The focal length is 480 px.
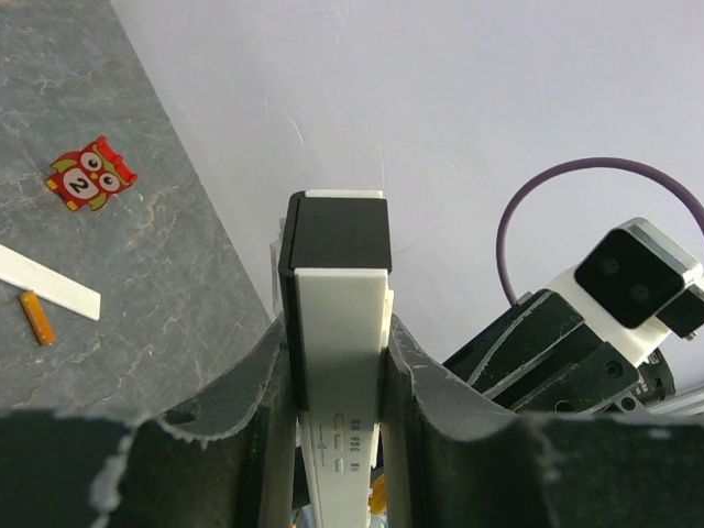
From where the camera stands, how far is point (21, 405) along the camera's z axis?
0.32 meters

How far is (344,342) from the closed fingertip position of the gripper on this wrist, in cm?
4.5

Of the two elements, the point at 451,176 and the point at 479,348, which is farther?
the point at 451,176

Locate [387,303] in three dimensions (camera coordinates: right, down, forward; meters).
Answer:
(0.008, 0.009, 0.103)

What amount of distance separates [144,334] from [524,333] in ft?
1.24

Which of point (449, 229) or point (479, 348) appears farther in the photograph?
point (449, 229)

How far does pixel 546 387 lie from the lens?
0.677ft

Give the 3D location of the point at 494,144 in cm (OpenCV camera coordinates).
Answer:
(22.2, -18.6, 74.1)

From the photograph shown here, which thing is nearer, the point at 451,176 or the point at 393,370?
the point at 393,370

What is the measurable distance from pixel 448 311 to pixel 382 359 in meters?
0.70

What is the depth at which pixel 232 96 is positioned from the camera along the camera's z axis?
78.6 cm

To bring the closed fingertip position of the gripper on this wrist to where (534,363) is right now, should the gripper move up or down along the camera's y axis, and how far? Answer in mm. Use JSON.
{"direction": "down", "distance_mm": 25}

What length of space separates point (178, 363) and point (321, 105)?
1.550 ft

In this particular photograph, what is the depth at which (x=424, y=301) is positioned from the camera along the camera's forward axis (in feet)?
2.61

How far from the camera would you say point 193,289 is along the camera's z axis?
58.8 cm

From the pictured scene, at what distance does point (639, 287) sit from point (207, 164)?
687 millimetres

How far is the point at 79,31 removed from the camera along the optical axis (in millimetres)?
606

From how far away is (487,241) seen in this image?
0.77m

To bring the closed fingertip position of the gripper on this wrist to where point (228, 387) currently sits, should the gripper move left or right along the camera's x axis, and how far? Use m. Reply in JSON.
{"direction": "left", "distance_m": 0.020}

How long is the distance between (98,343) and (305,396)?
359 millimetres

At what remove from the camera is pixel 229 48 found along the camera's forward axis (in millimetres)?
775

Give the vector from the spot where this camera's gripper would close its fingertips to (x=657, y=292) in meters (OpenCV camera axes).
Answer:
(0.150, -0.006, 0.077)

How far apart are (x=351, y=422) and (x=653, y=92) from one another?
779 mm

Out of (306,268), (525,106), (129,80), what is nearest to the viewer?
(306,268)

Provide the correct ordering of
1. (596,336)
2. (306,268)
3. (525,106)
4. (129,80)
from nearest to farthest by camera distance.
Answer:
(306,268) → (596,336) → (129,80) → (525,106)

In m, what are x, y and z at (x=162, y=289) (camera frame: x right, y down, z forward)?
(-0.213, 0.029, 0.528)

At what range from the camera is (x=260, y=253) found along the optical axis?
2.643 ft
